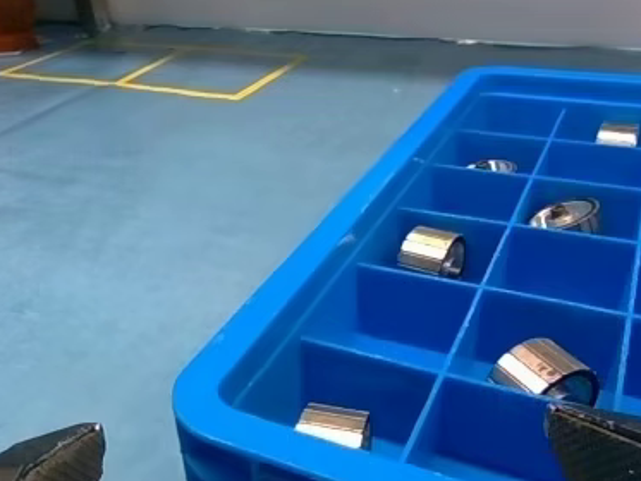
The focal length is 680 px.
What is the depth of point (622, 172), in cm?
35.1
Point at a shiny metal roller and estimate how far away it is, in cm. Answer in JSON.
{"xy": [537, 366], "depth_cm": 21.9}
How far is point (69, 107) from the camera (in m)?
0.60
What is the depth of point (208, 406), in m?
0.18
